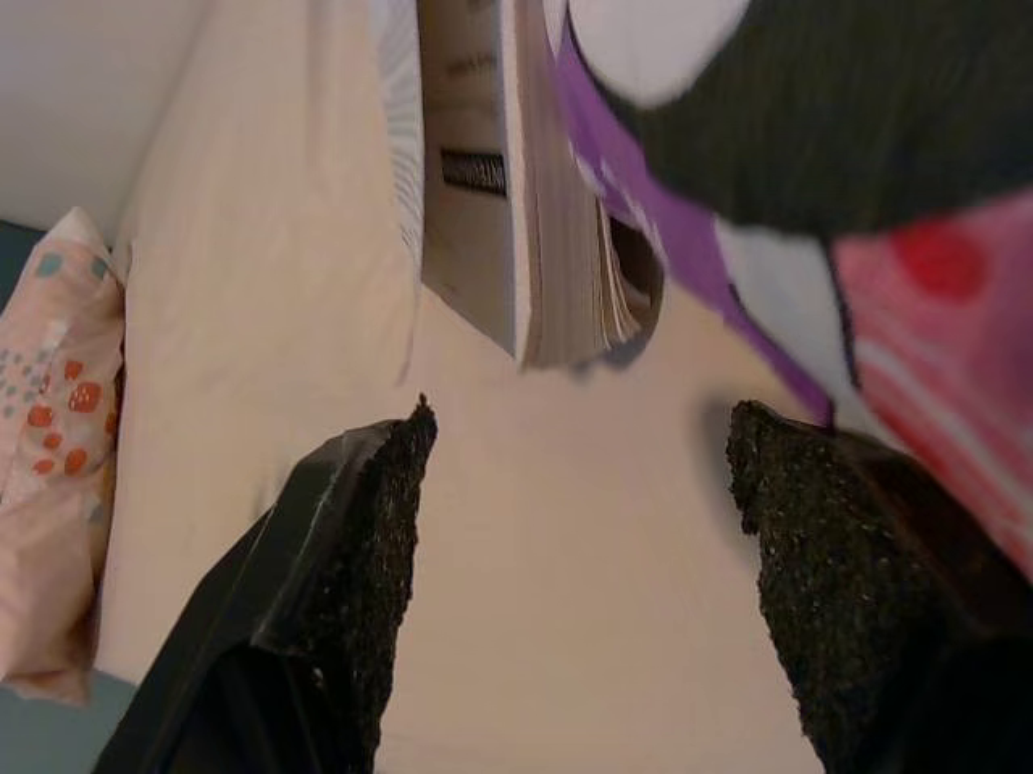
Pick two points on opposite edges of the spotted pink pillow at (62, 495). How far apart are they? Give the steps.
True size: about 65.7 cm
Edge pixels: (62, 218), (62, 699)
Size in the image = 699 - 218 = 481 px
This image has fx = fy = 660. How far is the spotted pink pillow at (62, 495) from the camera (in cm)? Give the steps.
Depth = focal length * true size / size in the image = 660 * 65.7 / 481 = 90.1 cm
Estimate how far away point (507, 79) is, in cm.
12.3
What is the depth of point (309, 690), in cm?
6.1
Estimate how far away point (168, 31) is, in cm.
92.5
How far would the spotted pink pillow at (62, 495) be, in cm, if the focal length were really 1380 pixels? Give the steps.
Depth = focal length * true size / size in the image = 1380 * 65.7 / 481 = 188.5 cm
